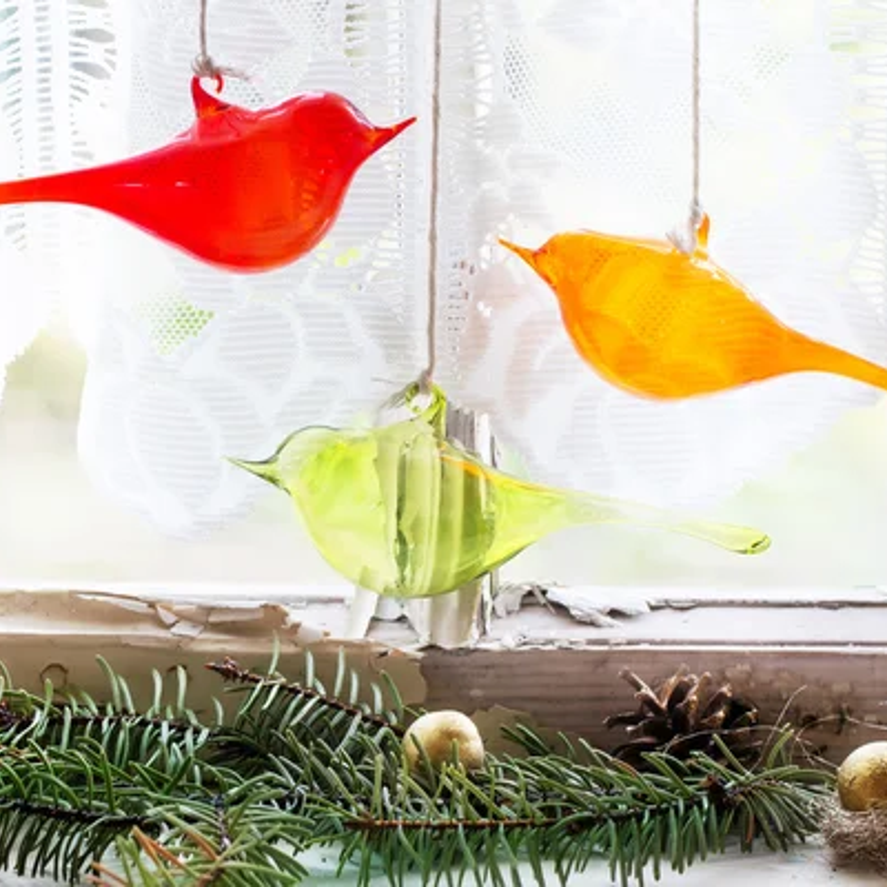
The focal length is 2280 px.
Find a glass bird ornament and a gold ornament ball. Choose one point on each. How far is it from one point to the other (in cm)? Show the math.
Glass bird ornament: pixel (435, 506), depth ≈ 64.3 cm
Gold ornament ball: pixel (883, 779), depth ≈ 62.4 cm
Gap across the image ≈ 14.3 cm
Depth gap = 64.3 − 62.4 = 1.9 cm
Straight-line distance = √(gap across the image² + depth gap²) = √(14.3² + 1.9²) = 14.4 cm
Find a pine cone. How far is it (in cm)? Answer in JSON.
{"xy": [684, 719], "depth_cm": 68.2}
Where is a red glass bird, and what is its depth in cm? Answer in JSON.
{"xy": [213, 180], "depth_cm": 63.3}
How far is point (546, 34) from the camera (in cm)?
63.4
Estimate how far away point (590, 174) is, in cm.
64.2
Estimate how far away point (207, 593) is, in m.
0.753
